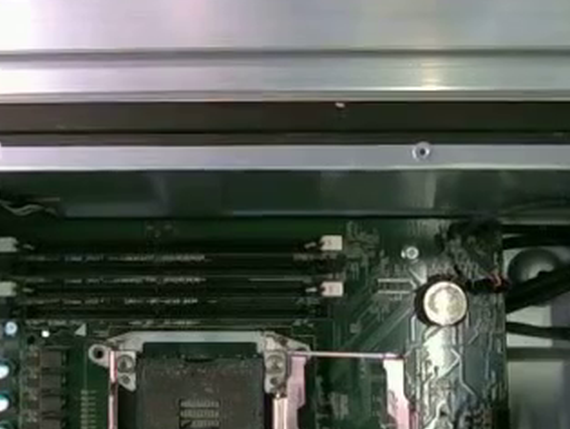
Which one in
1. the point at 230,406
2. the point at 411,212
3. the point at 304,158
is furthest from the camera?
the point at 411,212

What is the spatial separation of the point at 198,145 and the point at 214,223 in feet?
0.486

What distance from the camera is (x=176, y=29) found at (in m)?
0.368

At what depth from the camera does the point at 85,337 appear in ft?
1.061

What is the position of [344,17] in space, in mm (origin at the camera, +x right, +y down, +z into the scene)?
(29, -99, 381)

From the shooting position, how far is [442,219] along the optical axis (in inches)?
13.97

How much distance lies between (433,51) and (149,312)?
0.637ft

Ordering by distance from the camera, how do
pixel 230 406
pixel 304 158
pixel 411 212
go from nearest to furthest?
pixel 304 158
pixel 230 406
pixel 411 212

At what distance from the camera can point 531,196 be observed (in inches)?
11.98

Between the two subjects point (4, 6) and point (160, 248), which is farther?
point (4, 6)

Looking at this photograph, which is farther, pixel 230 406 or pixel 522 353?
pixel 522 353

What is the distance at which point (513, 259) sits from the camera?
0.375 m

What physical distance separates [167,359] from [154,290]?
1.28 inches

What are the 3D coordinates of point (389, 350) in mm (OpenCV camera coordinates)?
(48, 64, 342)

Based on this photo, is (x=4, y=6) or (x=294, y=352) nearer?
(x=294, y=352)

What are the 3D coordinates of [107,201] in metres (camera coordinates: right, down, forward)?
(-0.078, -0.006, 0.309)

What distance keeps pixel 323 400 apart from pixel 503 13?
21.6cm

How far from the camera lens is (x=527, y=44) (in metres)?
0.391

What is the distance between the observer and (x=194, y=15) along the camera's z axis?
37.1 centimetres

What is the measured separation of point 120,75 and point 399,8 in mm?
145

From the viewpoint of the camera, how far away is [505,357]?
0.350m

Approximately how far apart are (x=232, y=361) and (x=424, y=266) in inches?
3.96

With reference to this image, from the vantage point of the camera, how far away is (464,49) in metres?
0.386
